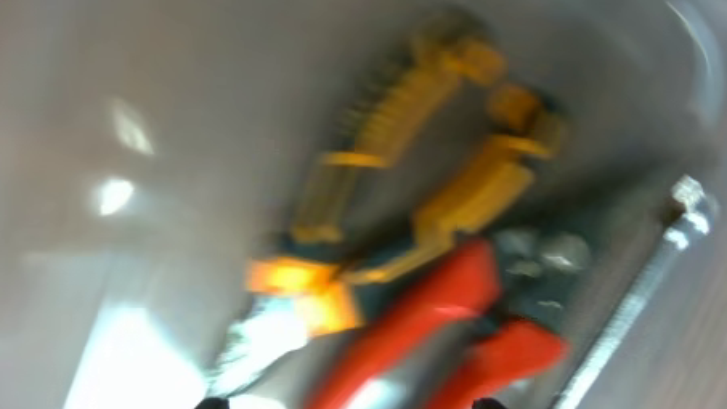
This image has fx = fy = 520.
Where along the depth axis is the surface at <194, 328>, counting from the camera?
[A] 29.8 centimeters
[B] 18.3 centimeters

B

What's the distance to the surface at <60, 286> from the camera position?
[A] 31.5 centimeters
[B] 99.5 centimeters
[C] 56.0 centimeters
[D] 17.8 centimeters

D

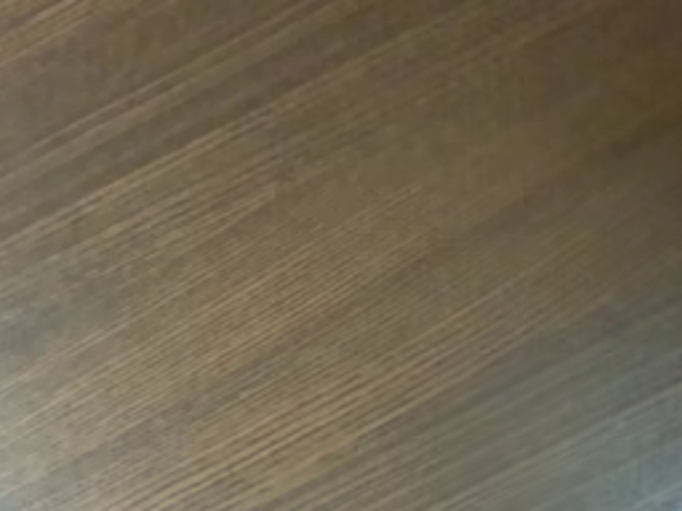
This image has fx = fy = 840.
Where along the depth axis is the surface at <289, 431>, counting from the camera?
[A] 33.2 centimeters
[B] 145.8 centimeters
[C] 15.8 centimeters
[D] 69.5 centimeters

A

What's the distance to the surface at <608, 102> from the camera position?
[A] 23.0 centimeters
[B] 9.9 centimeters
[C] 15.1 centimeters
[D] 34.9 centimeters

D

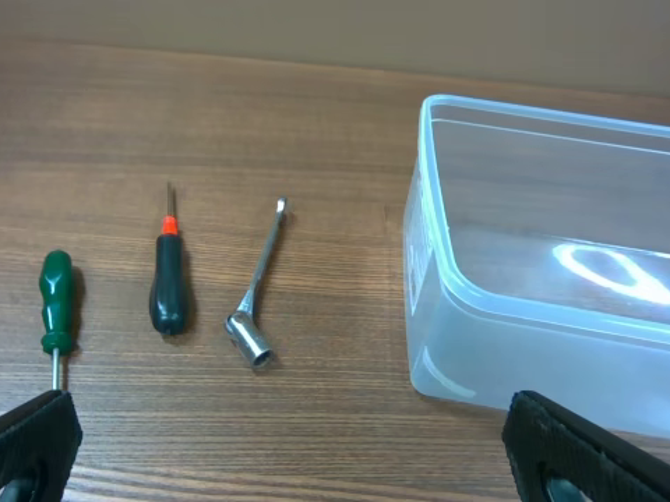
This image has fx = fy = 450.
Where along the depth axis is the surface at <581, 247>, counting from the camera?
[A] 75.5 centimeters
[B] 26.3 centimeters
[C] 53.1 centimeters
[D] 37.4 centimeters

D

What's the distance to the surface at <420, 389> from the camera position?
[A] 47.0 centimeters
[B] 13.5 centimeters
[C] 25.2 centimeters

C

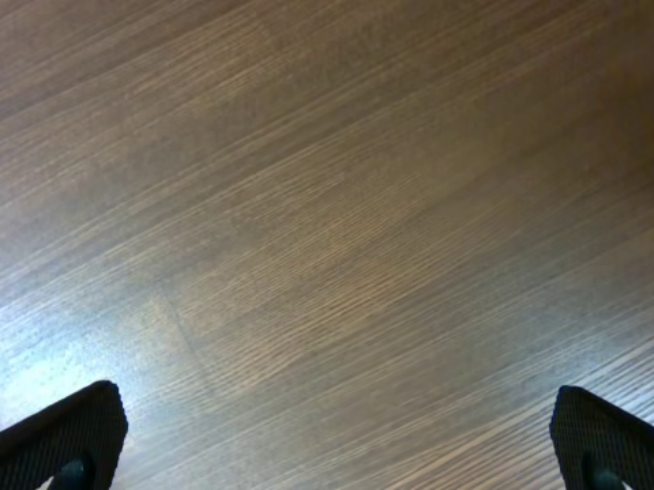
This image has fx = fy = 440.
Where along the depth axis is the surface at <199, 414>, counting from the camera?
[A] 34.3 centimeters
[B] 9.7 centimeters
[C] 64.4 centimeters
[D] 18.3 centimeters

A

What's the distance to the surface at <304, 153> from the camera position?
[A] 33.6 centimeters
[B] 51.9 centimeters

A

